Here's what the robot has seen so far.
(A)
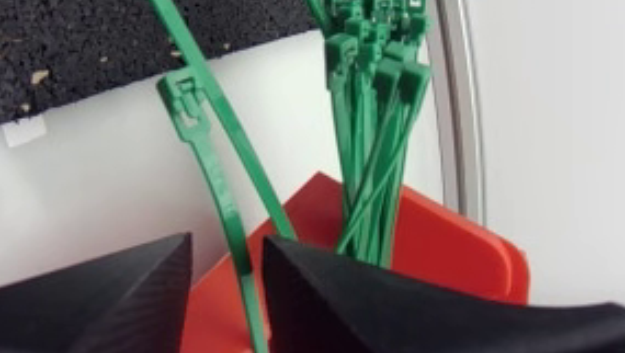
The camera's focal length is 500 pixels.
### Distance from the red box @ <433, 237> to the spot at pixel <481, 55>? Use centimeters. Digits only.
34.9

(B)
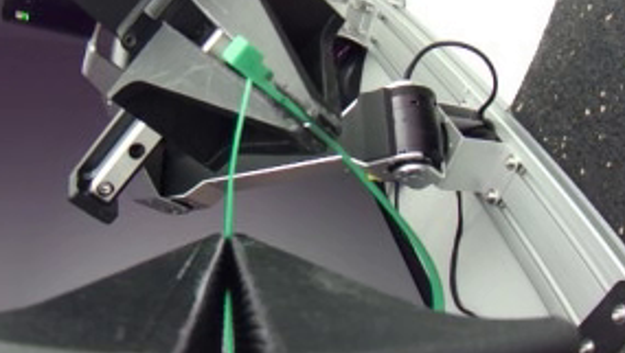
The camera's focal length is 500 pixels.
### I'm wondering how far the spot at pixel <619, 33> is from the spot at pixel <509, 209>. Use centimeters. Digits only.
18.4

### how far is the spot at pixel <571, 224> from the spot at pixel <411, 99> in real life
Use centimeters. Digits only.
17.2

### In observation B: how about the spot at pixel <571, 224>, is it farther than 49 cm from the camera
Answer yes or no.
no

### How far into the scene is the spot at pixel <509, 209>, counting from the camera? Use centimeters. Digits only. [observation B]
43.8

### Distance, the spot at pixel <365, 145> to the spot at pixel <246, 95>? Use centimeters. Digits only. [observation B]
32.7

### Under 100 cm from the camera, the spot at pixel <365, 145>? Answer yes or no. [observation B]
yes

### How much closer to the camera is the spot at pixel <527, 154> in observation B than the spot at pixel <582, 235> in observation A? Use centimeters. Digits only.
7.1

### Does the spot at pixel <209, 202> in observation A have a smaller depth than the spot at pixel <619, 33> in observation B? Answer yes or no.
yes

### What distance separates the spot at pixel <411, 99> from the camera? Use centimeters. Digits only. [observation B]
41.4

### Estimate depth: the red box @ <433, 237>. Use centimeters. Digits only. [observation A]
18.9

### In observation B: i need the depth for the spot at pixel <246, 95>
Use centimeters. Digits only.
11.2

